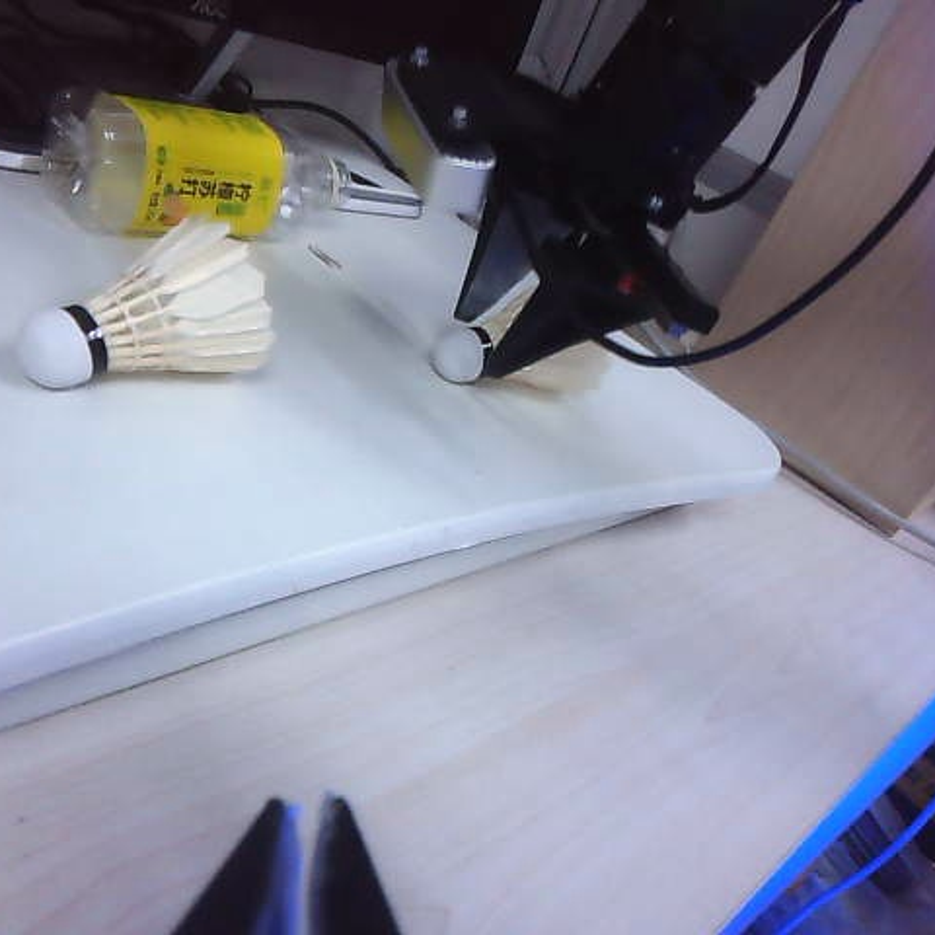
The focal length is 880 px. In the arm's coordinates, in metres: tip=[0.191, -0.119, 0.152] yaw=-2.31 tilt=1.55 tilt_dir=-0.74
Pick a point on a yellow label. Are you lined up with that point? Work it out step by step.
Yellow label: pixel (178, 166)
Spot straight below the gripper: below the image
Offset right in the image ≈ -0.095 m
Offset up in the image ≈ 0.382 m
Image right, in the arm's axes = (cos(yaw), sin(yaw)) = (cos(-2.31), sin(-2.31)) = (-0.674, -0.739)
Image up, in the arm's axes = (-sin(yaw), cos(yaw)) = (0.739, -0.674)
Move = offset right × image right + offset up × image up = -0.095 × (-0.674, -0.739) + 0.382 × (0.739, -0.674) = (0.346, -0.187) m
Goal = tip + move = (0.191, -0.119) + (0.346, -0.187) = (0.537, -0.306) m
Length of the move = √(0.346² + (-0.187)²) = 0.393 m
Lined up (within 0.02 m)? 0.393 ≥ 0.02, so no
